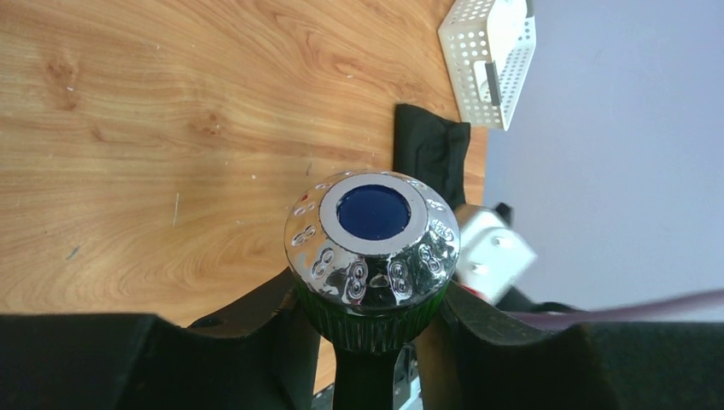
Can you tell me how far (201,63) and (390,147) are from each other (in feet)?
0.891

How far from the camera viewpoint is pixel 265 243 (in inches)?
12.89

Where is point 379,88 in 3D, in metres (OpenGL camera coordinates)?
(0.013, 0.148, -0.454)

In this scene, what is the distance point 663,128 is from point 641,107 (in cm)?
5.9

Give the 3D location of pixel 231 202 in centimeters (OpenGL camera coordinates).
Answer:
(-10.9, 0.5, -29.4)

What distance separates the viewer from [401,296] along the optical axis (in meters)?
0.068

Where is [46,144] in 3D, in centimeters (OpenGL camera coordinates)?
(-17.2, 3.4, -19.5)

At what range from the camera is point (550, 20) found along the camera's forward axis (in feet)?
2.682

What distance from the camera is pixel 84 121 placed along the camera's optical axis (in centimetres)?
20.7

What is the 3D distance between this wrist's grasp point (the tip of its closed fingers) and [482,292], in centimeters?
8.7

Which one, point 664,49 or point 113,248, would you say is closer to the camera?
point 113,248

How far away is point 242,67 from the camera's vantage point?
0.290m

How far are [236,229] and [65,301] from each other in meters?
0.119

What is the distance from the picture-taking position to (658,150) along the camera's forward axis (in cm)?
71.7

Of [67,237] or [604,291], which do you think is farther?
[604,291]

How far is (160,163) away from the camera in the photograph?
244 mm

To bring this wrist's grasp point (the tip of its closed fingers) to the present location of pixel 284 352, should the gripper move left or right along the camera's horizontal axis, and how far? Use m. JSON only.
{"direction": "left", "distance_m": 0.017}

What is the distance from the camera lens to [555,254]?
0.827 meters

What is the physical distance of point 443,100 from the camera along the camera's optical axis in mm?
614

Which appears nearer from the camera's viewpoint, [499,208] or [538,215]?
[499,208]

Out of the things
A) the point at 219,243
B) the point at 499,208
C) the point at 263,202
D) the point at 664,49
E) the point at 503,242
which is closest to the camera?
the point at 503,242

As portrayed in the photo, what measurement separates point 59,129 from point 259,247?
6.44 inches

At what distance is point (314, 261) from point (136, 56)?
9.09 inches

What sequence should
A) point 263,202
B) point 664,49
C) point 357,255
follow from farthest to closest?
1. point 664,49
2. point 263,202
3. point 357,255

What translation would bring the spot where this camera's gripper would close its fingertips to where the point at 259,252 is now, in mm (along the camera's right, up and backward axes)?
(-95, -20, -174)

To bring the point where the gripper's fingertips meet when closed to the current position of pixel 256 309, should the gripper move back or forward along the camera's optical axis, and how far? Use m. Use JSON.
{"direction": "back", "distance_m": 0.068}

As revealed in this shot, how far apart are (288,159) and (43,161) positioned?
0.178 meters
